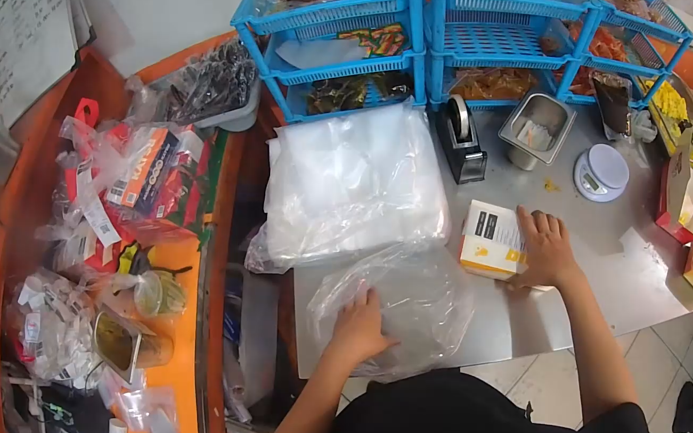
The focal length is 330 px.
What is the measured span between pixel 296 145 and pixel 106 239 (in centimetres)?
49.6

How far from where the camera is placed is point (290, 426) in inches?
13.54

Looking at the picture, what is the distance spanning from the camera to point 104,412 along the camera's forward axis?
22.88 inches

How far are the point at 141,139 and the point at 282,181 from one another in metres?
0.338

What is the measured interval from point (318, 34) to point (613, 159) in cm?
70.5

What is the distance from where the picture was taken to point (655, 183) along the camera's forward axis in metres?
0.521

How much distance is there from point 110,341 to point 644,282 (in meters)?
1.118

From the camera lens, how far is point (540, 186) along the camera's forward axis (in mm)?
581

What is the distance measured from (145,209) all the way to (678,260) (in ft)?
3.788

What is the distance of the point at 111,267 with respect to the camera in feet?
2.258

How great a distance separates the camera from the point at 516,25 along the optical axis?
0.585 m

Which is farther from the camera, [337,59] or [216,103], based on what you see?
[216,103]

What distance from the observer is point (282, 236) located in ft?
1.840

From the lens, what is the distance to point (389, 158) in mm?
572

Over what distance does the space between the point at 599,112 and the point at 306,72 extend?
2.210 feet

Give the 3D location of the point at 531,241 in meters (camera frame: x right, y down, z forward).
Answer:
(0.286, 0.032, 0.451)

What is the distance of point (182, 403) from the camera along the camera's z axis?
21.90 inches

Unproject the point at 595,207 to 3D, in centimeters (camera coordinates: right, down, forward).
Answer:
(51.1, -3.7, 53.7)

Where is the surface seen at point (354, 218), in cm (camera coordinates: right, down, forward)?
(1.3, 0.3, 54.2)

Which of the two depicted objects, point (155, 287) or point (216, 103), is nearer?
point (155, 287)
